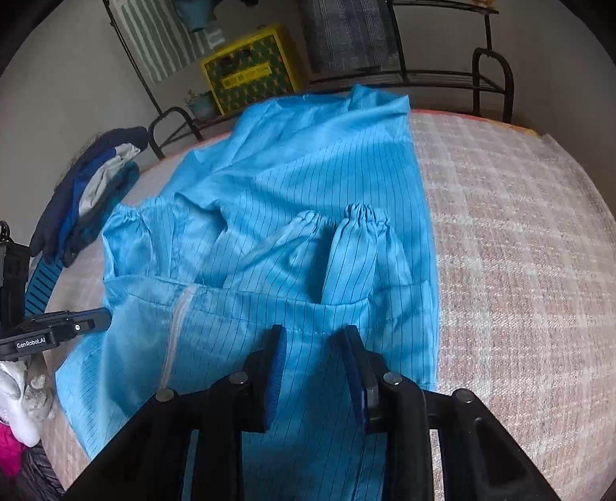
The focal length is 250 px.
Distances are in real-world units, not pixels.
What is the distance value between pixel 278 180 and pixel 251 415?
0.494 ft

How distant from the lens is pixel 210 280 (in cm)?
15.0

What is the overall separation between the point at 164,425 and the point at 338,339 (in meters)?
0.08

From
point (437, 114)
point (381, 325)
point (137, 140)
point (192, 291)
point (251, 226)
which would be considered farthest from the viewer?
point (137, 140)

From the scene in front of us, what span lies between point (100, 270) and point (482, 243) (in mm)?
435

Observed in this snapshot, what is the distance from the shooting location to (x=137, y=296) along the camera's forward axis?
149mm

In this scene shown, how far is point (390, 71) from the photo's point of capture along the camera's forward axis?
682 millimetres

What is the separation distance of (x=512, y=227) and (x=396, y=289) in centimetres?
12.2

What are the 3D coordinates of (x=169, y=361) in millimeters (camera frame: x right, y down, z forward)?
(-83, 64, 117)

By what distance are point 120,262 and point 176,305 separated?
0.10m

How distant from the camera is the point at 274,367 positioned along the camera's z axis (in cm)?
8.3

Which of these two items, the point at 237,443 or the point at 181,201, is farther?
the point at 181,201

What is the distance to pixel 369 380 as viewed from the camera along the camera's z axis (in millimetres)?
71

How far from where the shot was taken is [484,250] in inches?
5.35

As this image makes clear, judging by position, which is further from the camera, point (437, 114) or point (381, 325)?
point (437, 114)

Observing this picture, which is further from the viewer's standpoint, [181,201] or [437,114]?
[437,114]

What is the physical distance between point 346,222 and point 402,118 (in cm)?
16.0

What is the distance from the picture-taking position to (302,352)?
10.8cm

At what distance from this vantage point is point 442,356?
10.6 cm

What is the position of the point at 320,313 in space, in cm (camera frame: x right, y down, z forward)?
(0.6, 2.9, 11.2)

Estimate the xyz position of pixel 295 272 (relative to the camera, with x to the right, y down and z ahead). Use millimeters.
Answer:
(-7, 11, 131)

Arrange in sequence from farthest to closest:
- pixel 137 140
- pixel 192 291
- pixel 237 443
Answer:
pixel 137 140 → pixel 192 291 → pixel 237 443

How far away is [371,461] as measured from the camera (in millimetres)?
71
